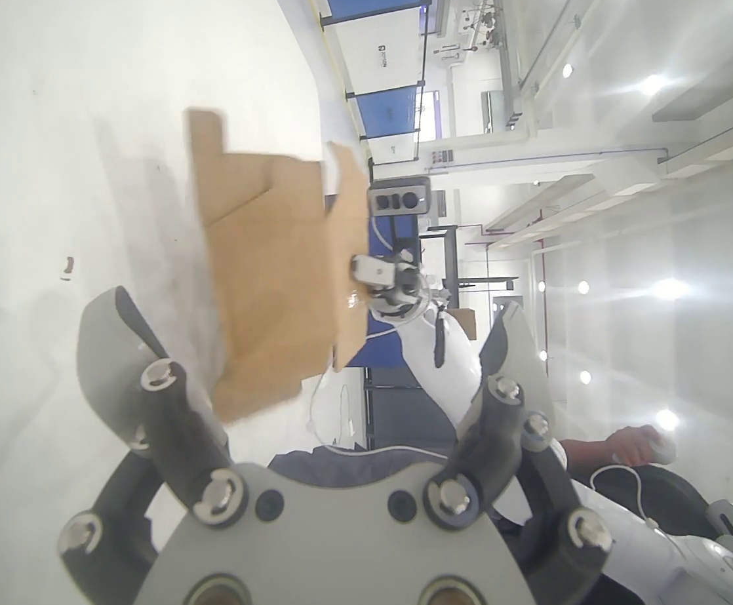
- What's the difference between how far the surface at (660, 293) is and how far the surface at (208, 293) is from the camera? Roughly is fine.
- 4971 millimetres
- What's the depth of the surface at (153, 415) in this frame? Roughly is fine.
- 70 millimetres
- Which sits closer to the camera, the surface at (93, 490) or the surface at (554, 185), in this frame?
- the surface at (93, 490)
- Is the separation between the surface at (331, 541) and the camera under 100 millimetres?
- yes
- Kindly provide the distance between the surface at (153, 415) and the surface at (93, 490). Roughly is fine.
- 129 millimetres
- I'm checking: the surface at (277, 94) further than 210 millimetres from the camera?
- yes
